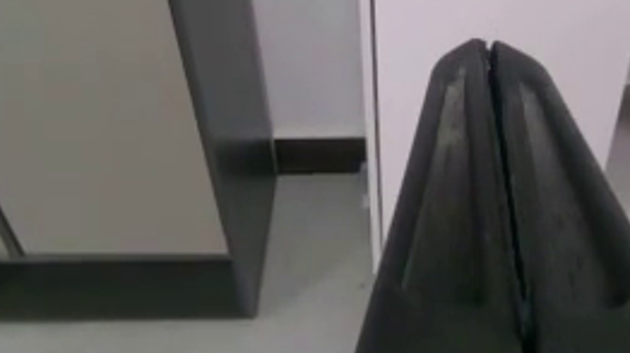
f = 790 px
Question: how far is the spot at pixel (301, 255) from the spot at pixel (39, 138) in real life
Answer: My estimate is 45.7 cm.

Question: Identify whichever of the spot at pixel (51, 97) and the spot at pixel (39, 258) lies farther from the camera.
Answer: The spot at pixel (39, 258) is deeper.

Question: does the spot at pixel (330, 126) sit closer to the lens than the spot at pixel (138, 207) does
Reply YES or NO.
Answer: NO.

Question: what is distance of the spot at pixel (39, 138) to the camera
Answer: Approximately 93.0 cm.

